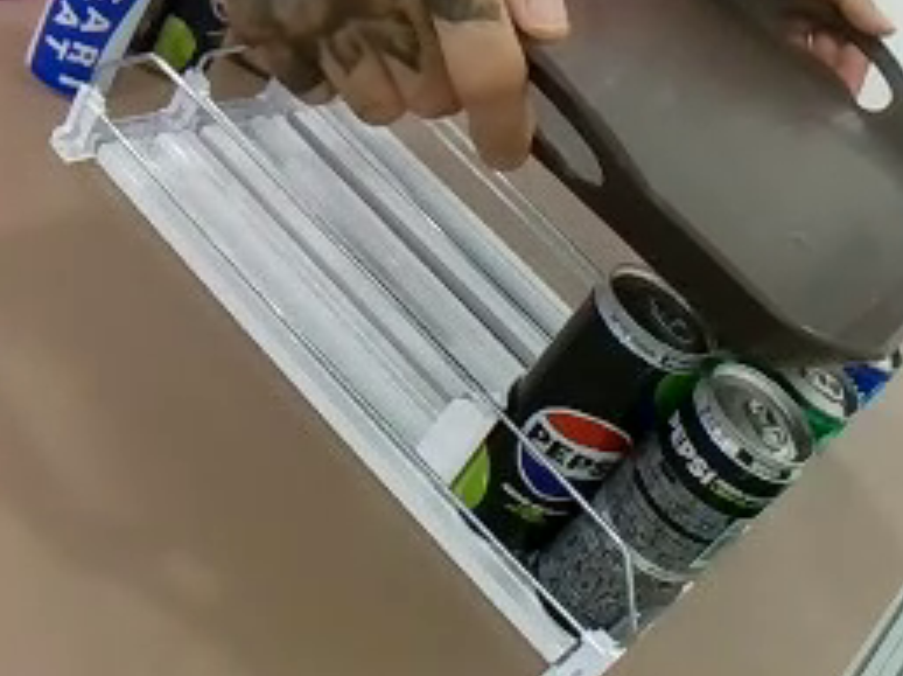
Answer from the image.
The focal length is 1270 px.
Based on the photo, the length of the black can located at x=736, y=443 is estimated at 13.3 cm.
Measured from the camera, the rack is 65.8 cm away.
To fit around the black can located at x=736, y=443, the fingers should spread 4.9 cm.
